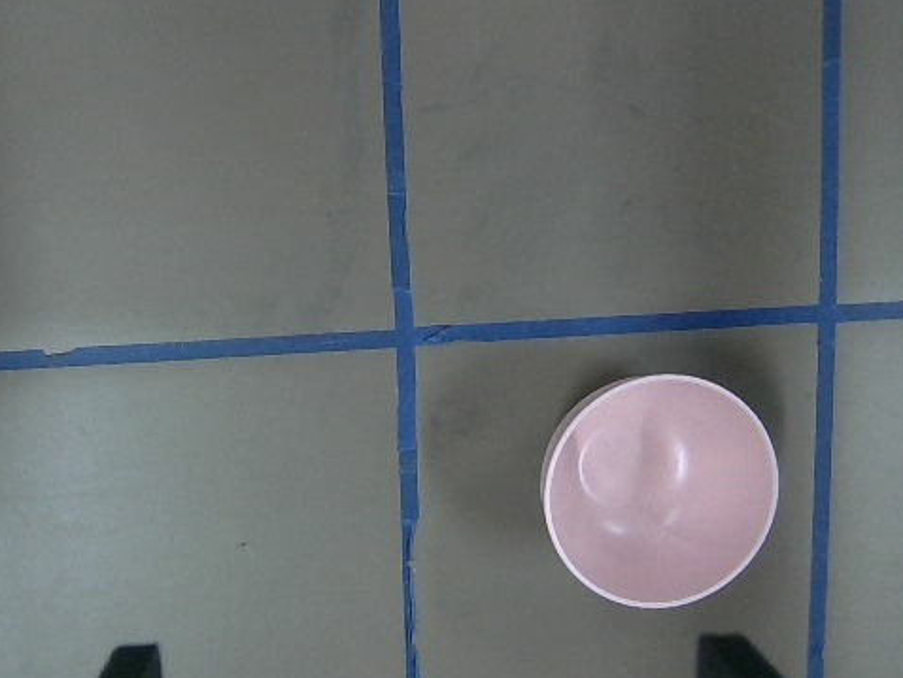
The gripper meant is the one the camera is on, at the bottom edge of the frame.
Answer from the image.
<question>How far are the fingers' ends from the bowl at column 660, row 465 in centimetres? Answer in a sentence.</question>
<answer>The bowl at column 660, row 465 is 35.3 centimeters away.</answer>
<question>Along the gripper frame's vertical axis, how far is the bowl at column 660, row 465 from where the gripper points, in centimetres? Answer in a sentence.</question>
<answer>You'd move 4.1 centimeters down.</answer>
